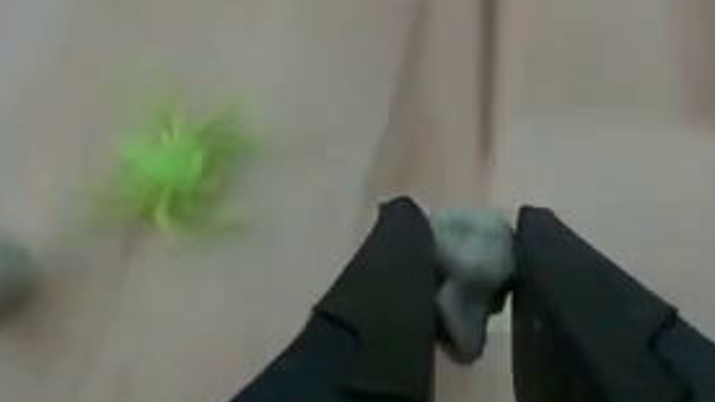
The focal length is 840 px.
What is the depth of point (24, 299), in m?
0.13
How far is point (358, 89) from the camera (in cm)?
14.7
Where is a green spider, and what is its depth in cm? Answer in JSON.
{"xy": [177, 159], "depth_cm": 13.8}
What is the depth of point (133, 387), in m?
0.12
